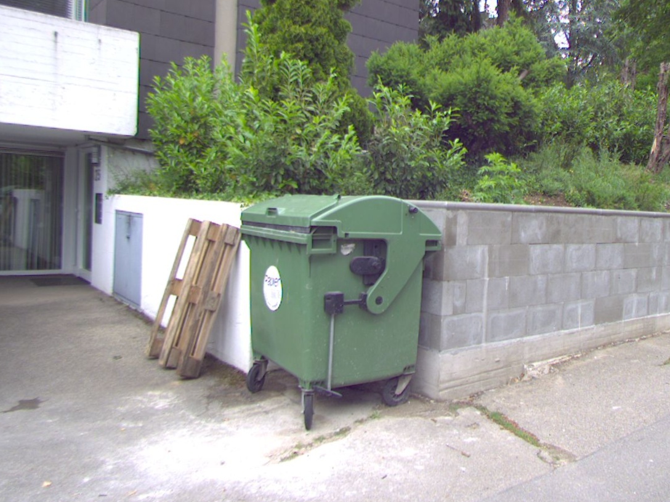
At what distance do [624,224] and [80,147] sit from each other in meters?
8.47

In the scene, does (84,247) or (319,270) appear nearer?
(319,270)

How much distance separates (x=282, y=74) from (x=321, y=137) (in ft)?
3.24

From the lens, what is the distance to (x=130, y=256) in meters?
7.92

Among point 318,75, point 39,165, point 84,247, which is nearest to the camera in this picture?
point 318,75

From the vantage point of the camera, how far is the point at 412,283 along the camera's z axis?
420 cm

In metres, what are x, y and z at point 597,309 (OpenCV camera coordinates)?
(2.47, 0.54, 5.49)

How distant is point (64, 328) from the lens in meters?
6.72

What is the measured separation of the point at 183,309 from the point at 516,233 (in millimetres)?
2809

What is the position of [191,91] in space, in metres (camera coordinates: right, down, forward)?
(-1.86, -2.02, 8.32)

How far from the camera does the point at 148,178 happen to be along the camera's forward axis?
8.47 meters

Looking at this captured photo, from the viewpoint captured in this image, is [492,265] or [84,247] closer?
[492,265]

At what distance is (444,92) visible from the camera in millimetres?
7310

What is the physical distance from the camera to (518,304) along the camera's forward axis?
4.87 meters

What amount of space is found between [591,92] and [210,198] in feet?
28.4

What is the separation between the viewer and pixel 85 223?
10418 mm

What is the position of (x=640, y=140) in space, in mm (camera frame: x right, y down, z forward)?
(6955, -2415, 13041)

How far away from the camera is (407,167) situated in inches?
241

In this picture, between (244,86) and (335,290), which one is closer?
(335,290)

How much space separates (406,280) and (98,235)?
6.42 meters

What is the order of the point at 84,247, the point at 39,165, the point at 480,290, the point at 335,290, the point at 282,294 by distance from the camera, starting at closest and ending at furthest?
the point at 335,290, the point at 282,294, the point at 480,290, the point at 84,247, the point at 39,165

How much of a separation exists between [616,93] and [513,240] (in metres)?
8.99

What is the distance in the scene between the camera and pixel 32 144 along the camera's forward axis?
412 inches
